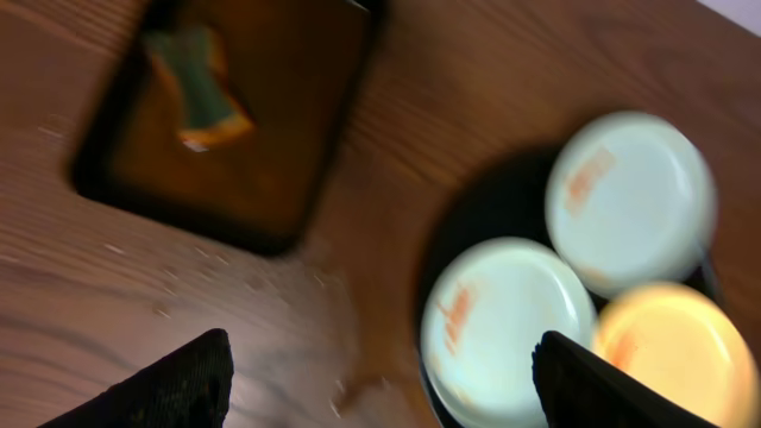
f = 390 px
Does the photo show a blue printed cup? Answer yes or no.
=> No.
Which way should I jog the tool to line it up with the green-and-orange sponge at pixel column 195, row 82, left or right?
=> Left.
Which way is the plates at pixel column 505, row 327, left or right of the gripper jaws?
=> Right.
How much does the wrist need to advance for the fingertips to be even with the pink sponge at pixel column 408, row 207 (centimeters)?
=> No pink sponge visible.
